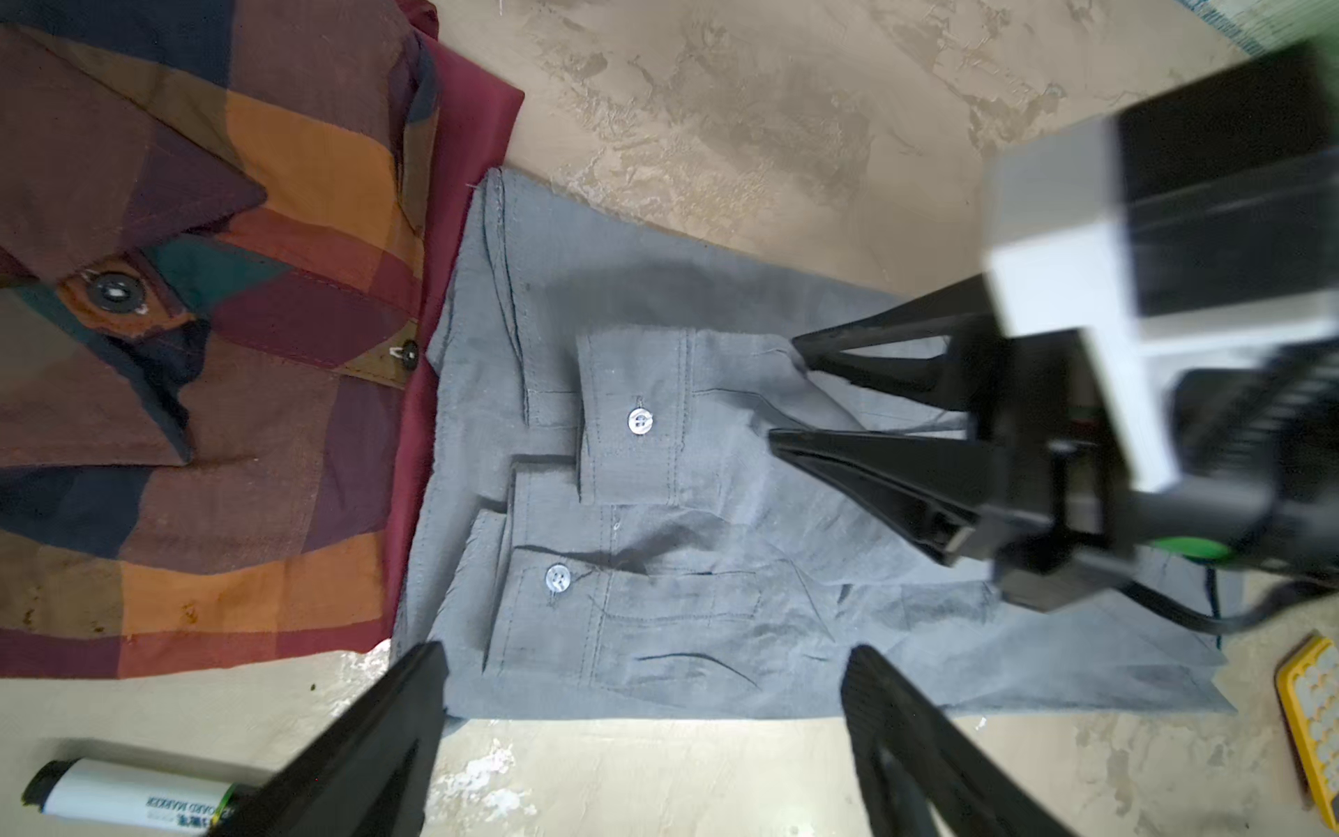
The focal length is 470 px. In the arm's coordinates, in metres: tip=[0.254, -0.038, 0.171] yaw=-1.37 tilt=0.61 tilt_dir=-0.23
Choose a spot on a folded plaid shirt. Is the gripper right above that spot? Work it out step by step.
Folded plaid shirt: at (182, 363)
Going straight down, the gripper lands at: (557, 543)
Error right in the image ≈ -0.135 m
Error up in the image ≈ 0.070 m
Image right, in the arm's axes = (cos(yaw), sin(yaw)) = (cos(-1.37), sin(-1.37)) = (0.199, -0.980)
Image up, in the arm's axes = (-sin(yaw), cos(yaw)) = (0.980, 0.199)
Move = error right * image right + error up * image up = -0.135 * (0.199, -0.980) + 0.070 * (0.980, 0.199) = (0.042, 0.146) m
Goal = tip + move = (0.254, -0.038) + (0.042, 0.146) = (0.296, 0.108) m
Length of the move = sqrt(0.042^2 + 0.146^2) = 0.152 m
Lined up (within 0.02 m)? 0.152 >= 0.02, so no
